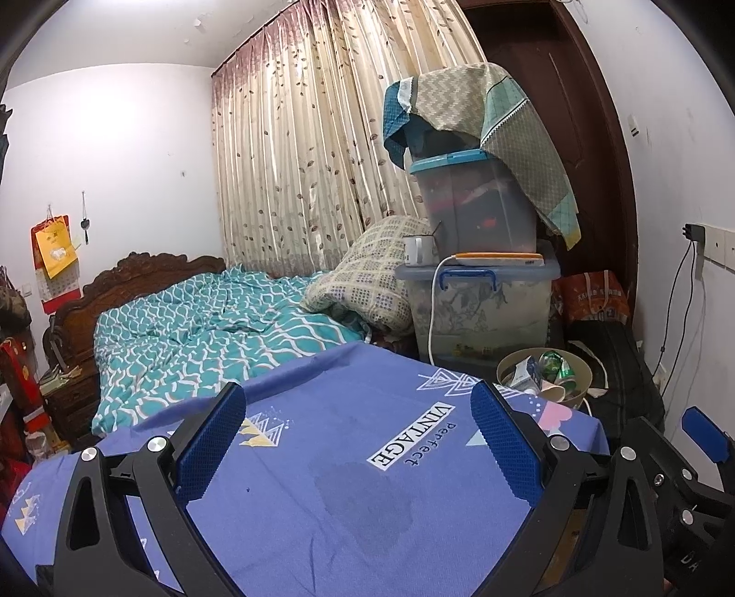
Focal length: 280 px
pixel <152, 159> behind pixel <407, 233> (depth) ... 0.6 m
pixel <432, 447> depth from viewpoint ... 0.4 m
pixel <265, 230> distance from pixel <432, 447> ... 2.1 m
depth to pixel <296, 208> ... 1.8 m
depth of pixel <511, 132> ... 0.5 m
